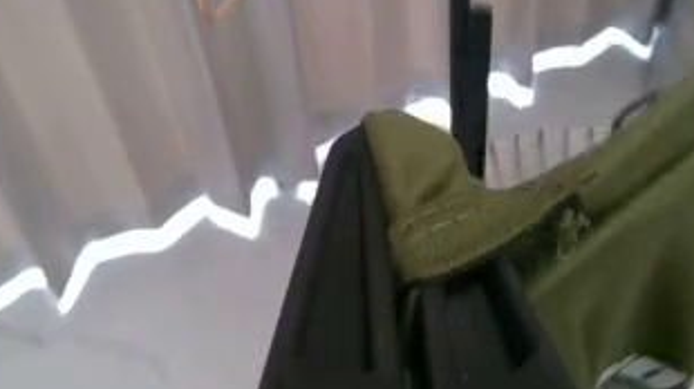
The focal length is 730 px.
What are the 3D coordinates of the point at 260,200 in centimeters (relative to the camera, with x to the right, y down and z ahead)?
(-19.2, 1.2, 162.3)

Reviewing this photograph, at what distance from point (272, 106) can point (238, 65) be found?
0.127 meters

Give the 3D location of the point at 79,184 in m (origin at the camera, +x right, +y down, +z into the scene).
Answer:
(-0.536, -0.020, 1.429)

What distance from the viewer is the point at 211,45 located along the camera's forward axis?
1348 millimetres

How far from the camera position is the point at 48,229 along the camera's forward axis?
1.419m

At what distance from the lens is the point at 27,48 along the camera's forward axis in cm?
122.7

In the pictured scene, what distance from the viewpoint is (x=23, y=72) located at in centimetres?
124.8

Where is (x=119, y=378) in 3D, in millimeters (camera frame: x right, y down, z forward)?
(-419, 342, 1332)

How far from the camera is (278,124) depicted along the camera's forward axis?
60.42 inches

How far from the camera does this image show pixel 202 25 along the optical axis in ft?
4.335

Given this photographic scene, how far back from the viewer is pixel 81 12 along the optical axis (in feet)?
4.017

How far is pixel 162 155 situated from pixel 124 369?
431mm

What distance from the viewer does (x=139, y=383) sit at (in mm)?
1321

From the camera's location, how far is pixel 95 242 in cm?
152.3

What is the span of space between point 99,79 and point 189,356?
0.545 meters
